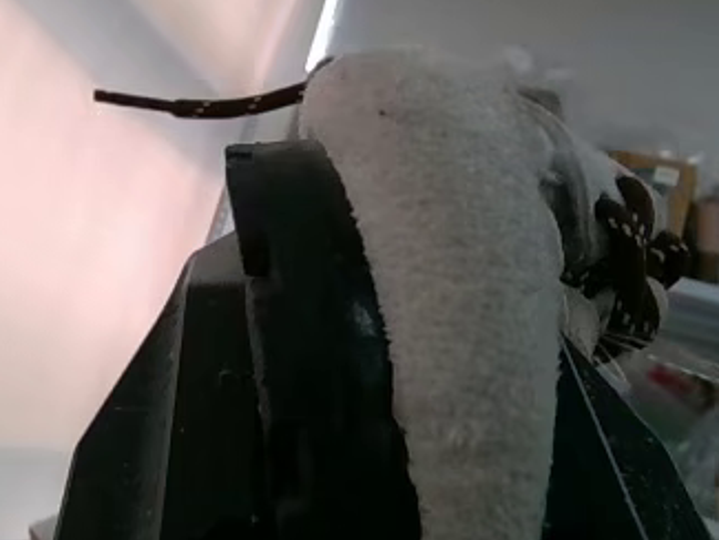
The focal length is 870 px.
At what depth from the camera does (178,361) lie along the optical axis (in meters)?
0.07

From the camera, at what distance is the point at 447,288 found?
6.4 cm

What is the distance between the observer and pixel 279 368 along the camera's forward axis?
0.06 meters

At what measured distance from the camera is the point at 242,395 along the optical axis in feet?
0.21

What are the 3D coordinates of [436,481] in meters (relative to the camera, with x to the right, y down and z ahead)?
(0.005, 0.014, 0.061)

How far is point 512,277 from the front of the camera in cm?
6.6

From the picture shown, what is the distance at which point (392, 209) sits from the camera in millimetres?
68

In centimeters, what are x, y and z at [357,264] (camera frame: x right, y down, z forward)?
(0.0, -0.1, 6.7)

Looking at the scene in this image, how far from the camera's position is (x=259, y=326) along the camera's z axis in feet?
0.21

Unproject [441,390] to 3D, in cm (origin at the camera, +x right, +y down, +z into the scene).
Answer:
(0.5, 0.8, 6.2)

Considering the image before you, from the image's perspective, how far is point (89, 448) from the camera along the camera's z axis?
0.215ft

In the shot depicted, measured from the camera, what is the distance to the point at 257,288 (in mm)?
66
